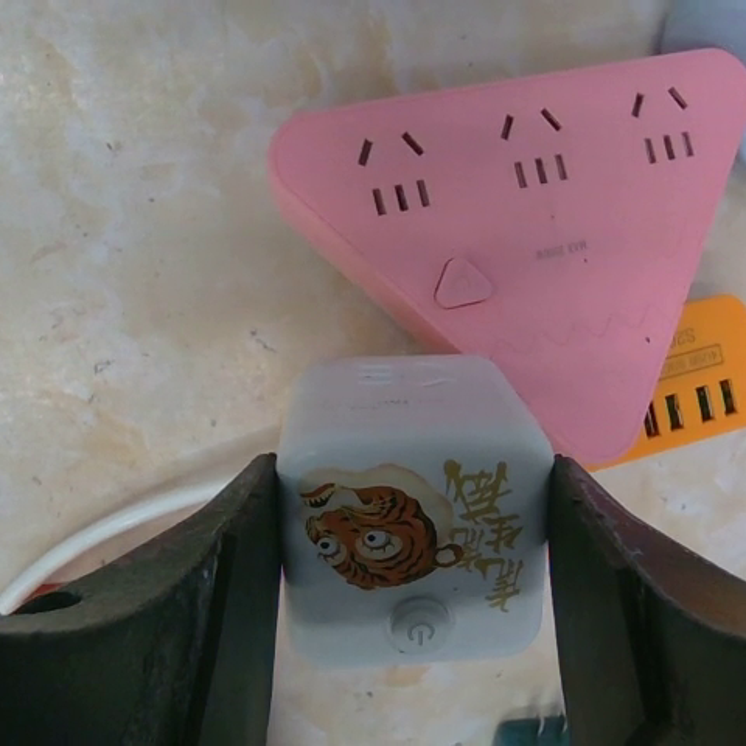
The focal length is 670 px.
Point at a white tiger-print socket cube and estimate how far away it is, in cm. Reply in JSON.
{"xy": [415, 449], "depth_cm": 13.1}
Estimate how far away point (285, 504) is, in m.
0.13
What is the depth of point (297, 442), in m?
0.13
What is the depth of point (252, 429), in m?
0.24
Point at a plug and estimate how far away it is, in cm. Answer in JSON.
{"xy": [735, 31], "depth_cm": 20.1}
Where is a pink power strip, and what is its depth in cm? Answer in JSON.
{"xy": [507, 201], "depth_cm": 19.0}
